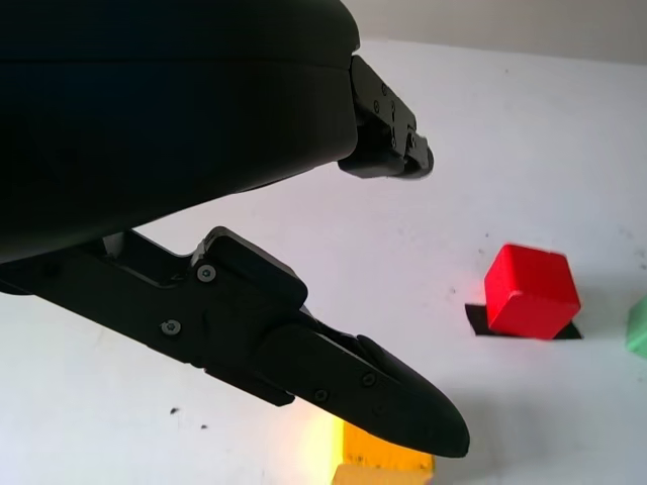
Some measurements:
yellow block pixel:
(x=384, y=459)
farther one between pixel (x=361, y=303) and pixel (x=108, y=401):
Pixel (x=361, y=303)
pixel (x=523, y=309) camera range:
10 inches
